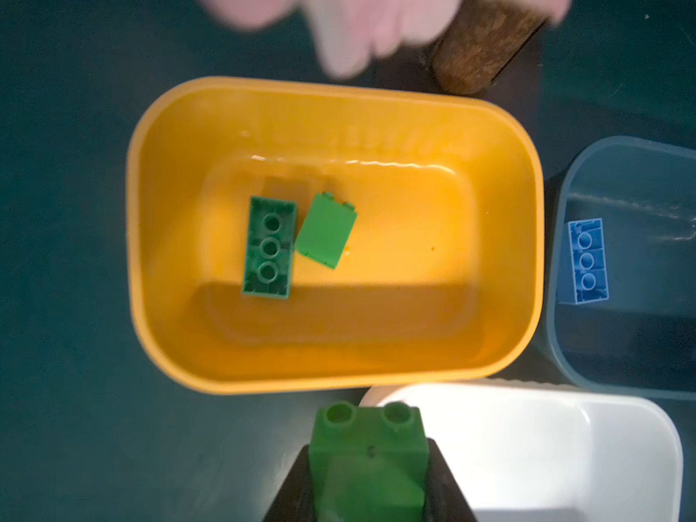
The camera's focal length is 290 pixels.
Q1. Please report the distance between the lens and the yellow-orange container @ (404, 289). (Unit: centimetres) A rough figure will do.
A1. 24 centimeters

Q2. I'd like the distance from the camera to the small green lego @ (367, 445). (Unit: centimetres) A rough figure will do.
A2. 7 centimeters

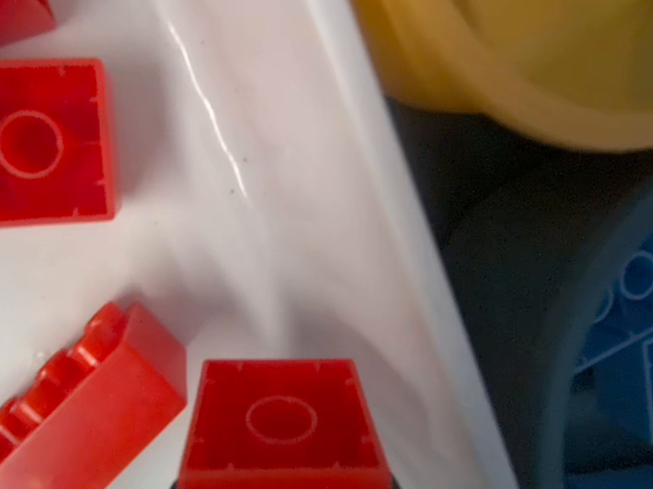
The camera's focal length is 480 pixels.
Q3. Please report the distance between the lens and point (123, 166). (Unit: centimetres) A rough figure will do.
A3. 12 centimeters

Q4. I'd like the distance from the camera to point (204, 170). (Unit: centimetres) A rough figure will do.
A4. 13 centimeters

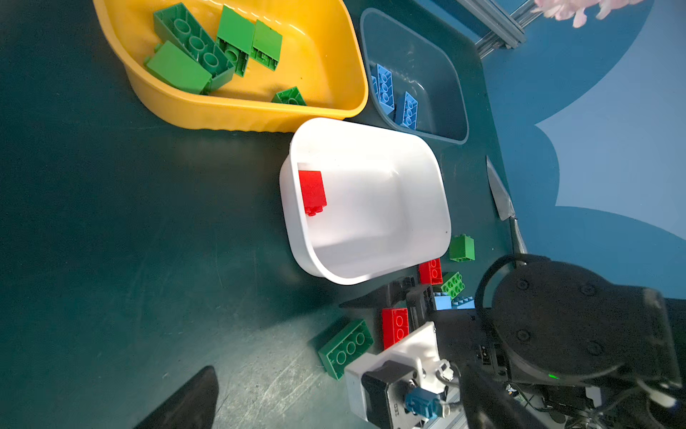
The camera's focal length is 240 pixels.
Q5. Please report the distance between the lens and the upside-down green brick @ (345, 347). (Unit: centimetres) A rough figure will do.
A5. 28 centimeters

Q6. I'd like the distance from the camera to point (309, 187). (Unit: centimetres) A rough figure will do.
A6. 26 centimeters

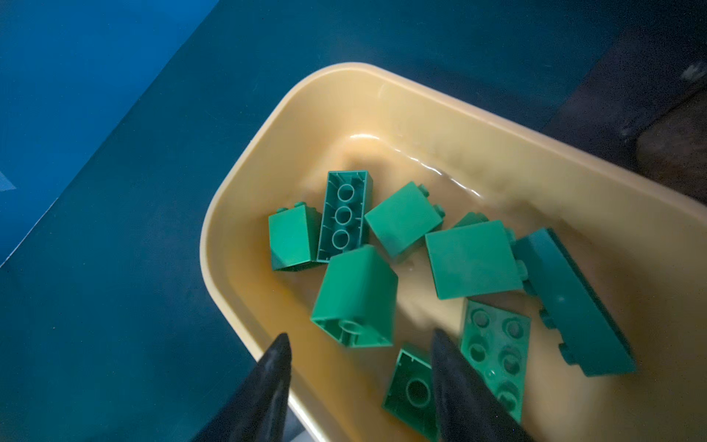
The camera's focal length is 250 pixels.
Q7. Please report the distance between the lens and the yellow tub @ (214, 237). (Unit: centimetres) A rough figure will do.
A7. 16 centimeters

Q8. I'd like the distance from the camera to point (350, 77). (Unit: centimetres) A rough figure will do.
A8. 16 centimeters

